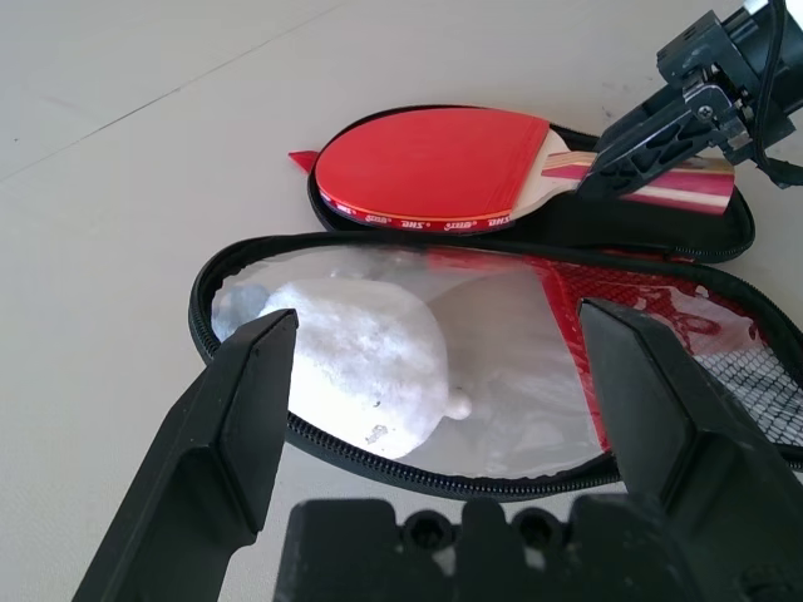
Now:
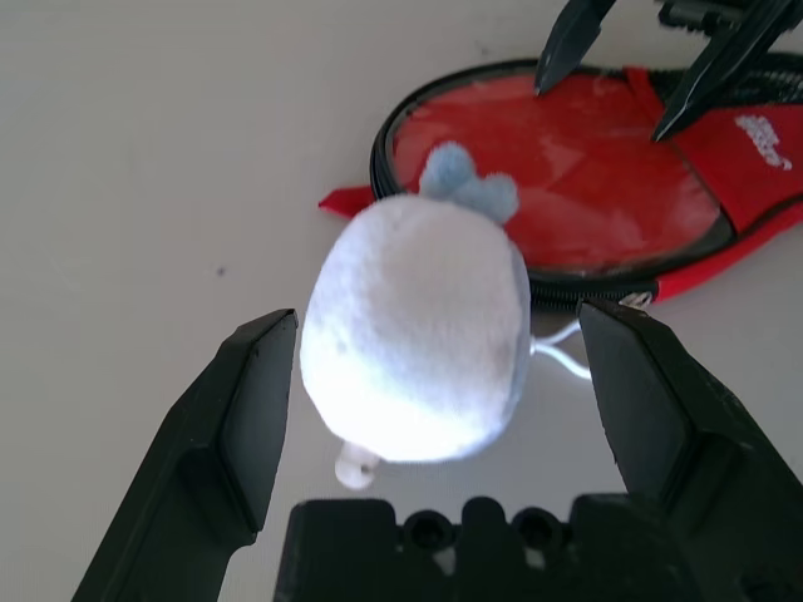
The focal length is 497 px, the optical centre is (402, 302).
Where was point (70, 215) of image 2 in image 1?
[247, 223]
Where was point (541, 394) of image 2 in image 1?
hidden
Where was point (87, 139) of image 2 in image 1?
[263, 165]
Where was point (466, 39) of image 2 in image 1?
[591, 101]
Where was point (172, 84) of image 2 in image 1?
[332, 124]
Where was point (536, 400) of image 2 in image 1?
hidden
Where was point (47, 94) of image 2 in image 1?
[236, 127]
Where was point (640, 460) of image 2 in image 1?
on the gripper
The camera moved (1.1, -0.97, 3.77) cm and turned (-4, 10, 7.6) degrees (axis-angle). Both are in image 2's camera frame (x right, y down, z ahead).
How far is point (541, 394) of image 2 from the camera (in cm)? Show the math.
Match in image 1: hidden, so can't triangulate
Depth ≈ 20.4 cm
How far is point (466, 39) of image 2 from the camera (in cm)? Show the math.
Match in image 1: (591, 101)
Lens distortion: small
With the camera's turn undone = (591, 101) rotated by (4, -10, -7.6) degrees = (472, 52)
Shift in y = 52 − 39 = 13 px
Pixels from centre = 52 − 302 = -250 px
Depth = (focal length × move down − pixels from centre × move ahead) ÷ shift = (497 × (-0.97) − (-250) × 3.77) ÷ 13 = (-482.09 − (-942.5)) ÷ 13 = 460.41 ÷ 13 = 35.4 cm
